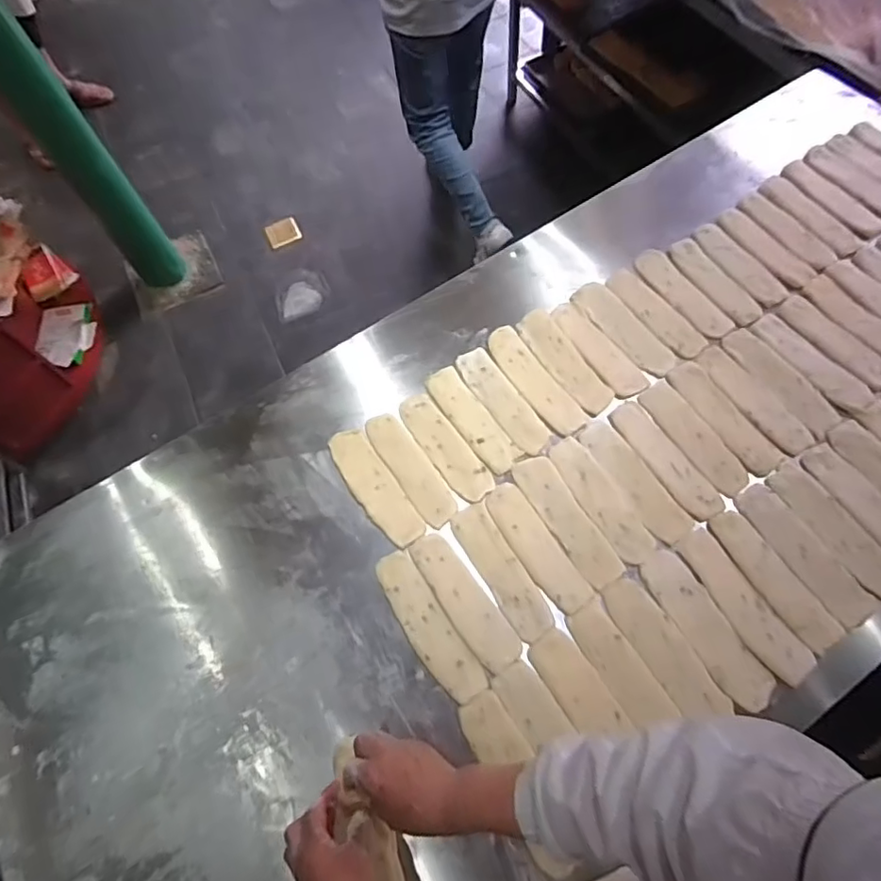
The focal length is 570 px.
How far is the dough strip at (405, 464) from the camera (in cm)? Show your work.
Endpoints: (375, 417), (447, 521)
Physical span: about 18.4 cm
Span in pixels = sqrt((447 - 375)^2 + (521 - 417)^2) = 126 px
Depth = focal length * physical span / span in pixels = 570 * 18.4 / 126 = 83.2 cm
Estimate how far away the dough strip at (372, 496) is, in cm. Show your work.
Endpoints: (337, 433), (412, 541)
Physical span: about 18.9 cm
Span in pixels = sqrt((412 - 337)^2 + (541 - 433)^2) = 131 px
Depth = focal length * physical span / span in pixels = 570 * 18.9 / 131 = 82.2 cm
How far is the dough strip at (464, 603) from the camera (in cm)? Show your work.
Endpoints: (420, 538), (510, 664)
Physical span: about 20.2 cm
Span in pixels = sqrt((510 - 420)^2 + (664 - 538)^2) = 155 px
Depth = focal length * physical span / span in pixels = 570 * 20.2 / 155 = 74.3 cm
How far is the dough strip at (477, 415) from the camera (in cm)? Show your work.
Endpoints: (434, 373), (511, 469)
Physical span: about 18.6 cm
Span in pixels = sqrt((511 - 434)^2 + (469 - 373)^2) = 123 px
Depth = focal length * physical span / span in pixels = 570 * 18.6 / 123 = 86.2 cm
